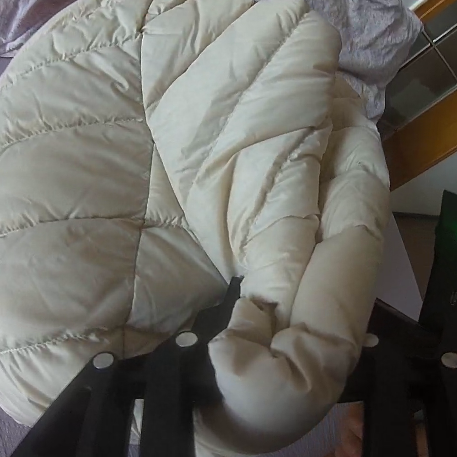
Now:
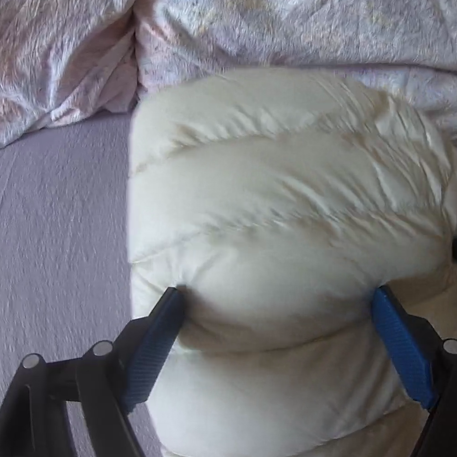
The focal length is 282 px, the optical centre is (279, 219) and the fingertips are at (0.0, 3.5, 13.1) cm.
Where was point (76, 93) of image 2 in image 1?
[29, 32]
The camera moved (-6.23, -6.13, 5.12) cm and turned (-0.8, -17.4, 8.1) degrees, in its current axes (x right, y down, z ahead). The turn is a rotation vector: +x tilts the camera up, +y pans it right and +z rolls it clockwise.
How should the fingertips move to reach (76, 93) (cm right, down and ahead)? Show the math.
Match in image 1: (29, 32)
Lens distortion: too large to triangulate
Estimated depth ~ 19.9 cm
Right of the camera ~ -19.7 cm
Down from the camera ~ -12.2 cm
Offset = (right, down, depth) - fingertips = (-19.7, -12.2, 19.9) - (0.0, 3.5, 13.1) = (-19.7, -15.7, 6.8) cm
Between the fingers? no
